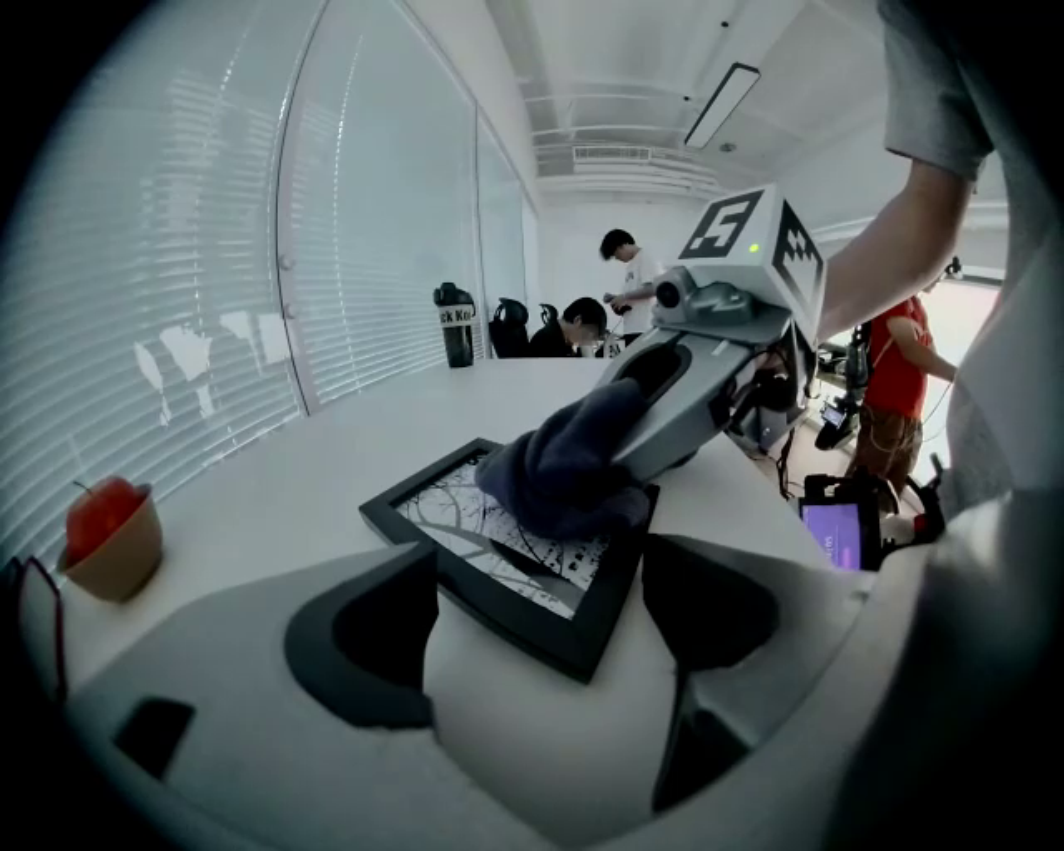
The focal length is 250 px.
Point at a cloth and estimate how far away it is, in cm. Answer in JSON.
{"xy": [556, 479], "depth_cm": 11.6}
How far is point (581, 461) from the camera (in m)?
0.116
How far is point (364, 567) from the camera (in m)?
0.066
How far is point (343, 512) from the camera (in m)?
0.151
